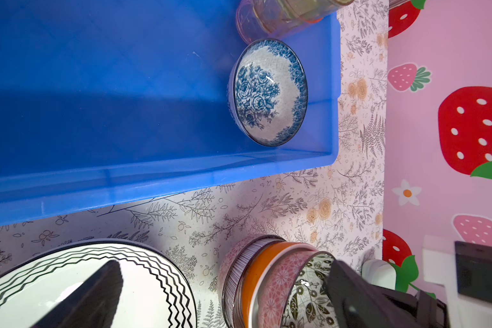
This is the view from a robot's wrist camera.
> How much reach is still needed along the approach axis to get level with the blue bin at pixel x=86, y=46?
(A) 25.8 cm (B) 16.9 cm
B
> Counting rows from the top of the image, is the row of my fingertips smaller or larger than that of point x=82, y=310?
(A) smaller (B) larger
A
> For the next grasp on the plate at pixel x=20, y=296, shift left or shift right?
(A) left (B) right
A
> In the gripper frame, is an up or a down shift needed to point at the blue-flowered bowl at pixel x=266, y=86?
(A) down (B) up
B
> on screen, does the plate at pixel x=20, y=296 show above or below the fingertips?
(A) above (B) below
B
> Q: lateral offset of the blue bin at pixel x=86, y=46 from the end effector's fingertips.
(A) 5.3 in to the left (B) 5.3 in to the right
A
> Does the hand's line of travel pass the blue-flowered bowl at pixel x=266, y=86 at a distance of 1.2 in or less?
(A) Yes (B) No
B
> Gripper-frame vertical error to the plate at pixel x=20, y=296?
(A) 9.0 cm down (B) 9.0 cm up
A
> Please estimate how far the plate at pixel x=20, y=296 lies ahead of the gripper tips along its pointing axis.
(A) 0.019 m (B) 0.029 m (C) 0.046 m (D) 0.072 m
C
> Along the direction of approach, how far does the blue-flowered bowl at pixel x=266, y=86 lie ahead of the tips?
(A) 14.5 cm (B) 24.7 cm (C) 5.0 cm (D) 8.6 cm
B
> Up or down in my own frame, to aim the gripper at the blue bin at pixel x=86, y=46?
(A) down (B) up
B
